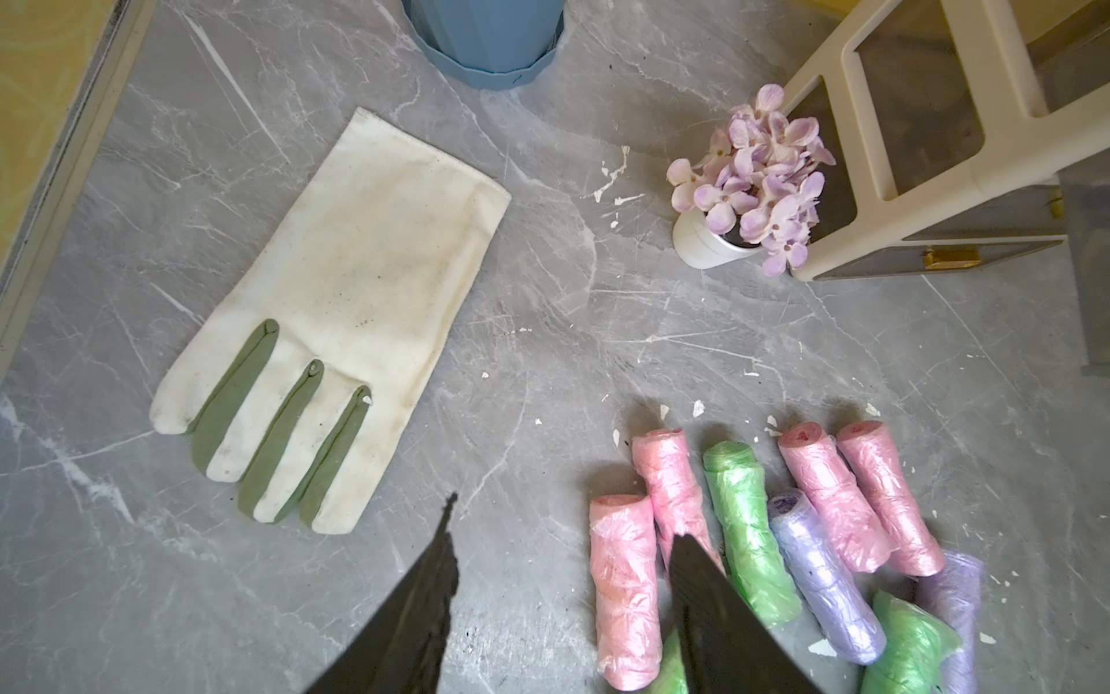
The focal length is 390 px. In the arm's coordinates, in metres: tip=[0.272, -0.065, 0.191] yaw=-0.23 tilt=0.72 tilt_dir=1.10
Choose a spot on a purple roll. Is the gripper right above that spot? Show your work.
Purple roll: at (822, 576)
Where the gripper would land: (505, 477)
Offset right in the picture ≈ 0.220 m
Offset up in the picture ≈ -0.065 m
Picture right, in the arm's axes = (cos(yaw), sin(yaw)) = (cos(-0.23), sin(-0.23)) = (0.974, -0.228)
Picture up, in the arm's axes = (-sin(yaw), cos(yaw)) = (0.228, 0.974)
Move = offset right * picture right + offset up * picture up = 0.220 * (0.974, -0.228) + (-0.065) * (0.228, 0.974) = (0.199, -0.113) m
Goal = tip + move = (0.272, -0.065) + (0.199, -0.113) = (0.471, -0.178) m
Length of the move = sqrt(0.199^2 + (-0.113)^2) = 0.229 m
Lined up (within 0.02 m)? 0.229 >= 0.02, so no
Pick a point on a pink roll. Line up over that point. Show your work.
Pink roll: at (861, 541)
Where the gripper would land: (505, 477)
Offset right in the picture ≈ 0.254 m
Offset up in the picture ≈ -0.044 m
Picture right, in the arm's axes = (cos(yaw), sin(yaw)) = (cos(-0.23), sin(-0.23)) = (0.974, -0.228)
Picture up, in the arm's axes = (-sin(yaw), cos(yaw)) = (0.228, 0.974)
Move = offset right * picture right + offset up * picture up = 0.254 * (0.974, -0.228) + (-0.044) * (0.228, 0.974) = (0.237, -0.101) m
Goal = tip + move = (0.272, -0.065) + (0.237, -0.101) = (0.509, -0.166) m
Length of the move = sqrt(0.237^2 + (-0.101)^2) = 0.258 m
Lined up already (within 0.02 m)? 0.258 >= 0.02, so no
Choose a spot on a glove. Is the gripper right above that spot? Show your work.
Glove: at (298, 377)
Where the gripper would land: (505, 477)
Offset right in the picture ≈ -0.133 m
Offset up in the picture ≈ 0.061 m
Picture right, in the arm's axes = (cos(yaw), sin(yaw)) = (cos(-0.23), sin(-0.23)) = (0.974, -0.228)
Picture up, in the arm's axes = (-sin(yaw), cos(yaw)) = (0.228, 0.974)
Move = offset right * picture right + offset up * picture up = -0.133 * (0.974, -0.228) + 0.061 * (0.228, 0.974) = (-0.116, 0.090) m
Goal = tip + move = (0.272, -0.065) + (-0.116, 0.090) = (0.156, 0.025) m
Length of the move = sqrt((-0.116)^2 + 0.090^2) = 0.147 m
Lined up (within 0.02 m)? 0.147 >= 0.02, so no
